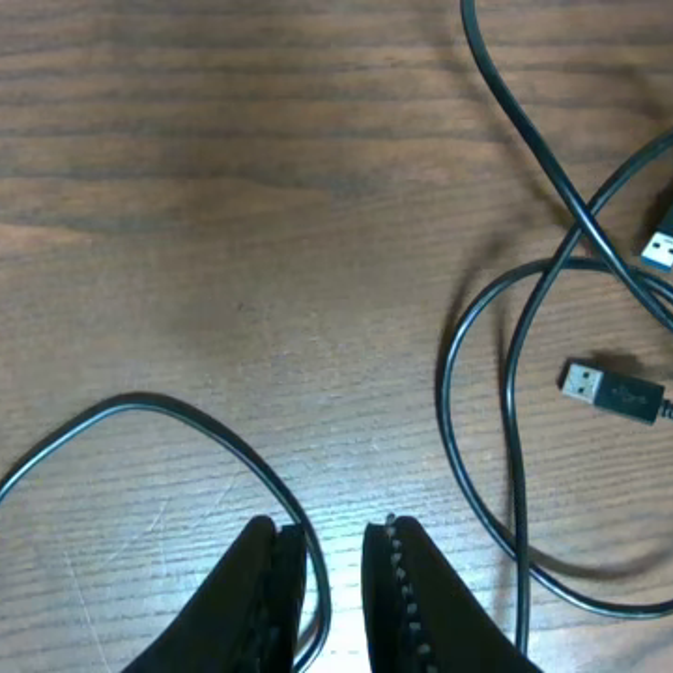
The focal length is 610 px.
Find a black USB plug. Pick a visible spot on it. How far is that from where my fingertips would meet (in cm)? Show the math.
Where the fingertips would meet: at (329, 552), depth ≈ 9.5 cm
Black USB plug: at (627, 395), depth ≈ 22.7 cm
Ahead = object depth - fingertip depth = 22.7 - 9.5 = 13.2 cm
Right of the fingertips ≈ 11.0 cm
Down from the fingertips ≈ -1.2 cm
Total distance = sqrt(ahead^2 + right^2 + down^2) = sqrt(13.2^2 + 11.0^2 + (-1.2)^2) = 17.2 cm
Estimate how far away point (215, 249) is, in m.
0.220
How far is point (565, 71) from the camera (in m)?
0.234
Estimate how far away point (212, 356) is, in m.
0.219
